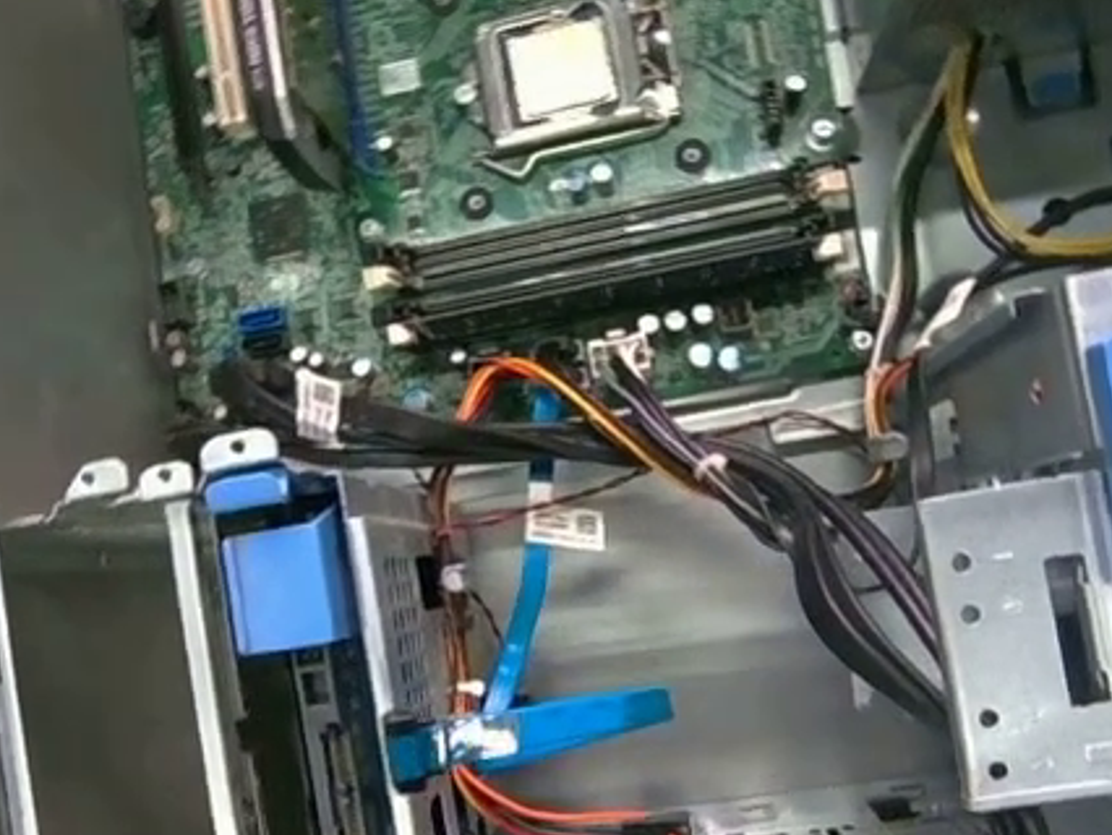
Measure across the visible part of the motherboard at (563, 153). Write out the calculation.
Actual size ≈ 25.2 cm
Edge pixels: (147, 153), (852, 153)
Size in pixels = 852 - 147 = 705 px
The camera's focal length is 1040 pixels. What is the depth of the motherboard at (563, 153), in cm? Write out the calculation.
Distance from the camera = focal length · actual size / size in pixels = 1040 · 25.2 / 705 = 37.2 cm
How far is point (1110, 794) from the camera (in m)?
0.193
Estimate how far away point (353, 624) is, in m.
0.233
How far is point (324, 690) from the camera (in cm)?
22.8
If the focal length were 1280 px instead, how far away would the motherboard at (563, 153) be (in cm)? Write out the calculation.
Distance from the camera = focal length · actual size / size in pixels = 1280 · 25.2 / 705 = 45.8 cm
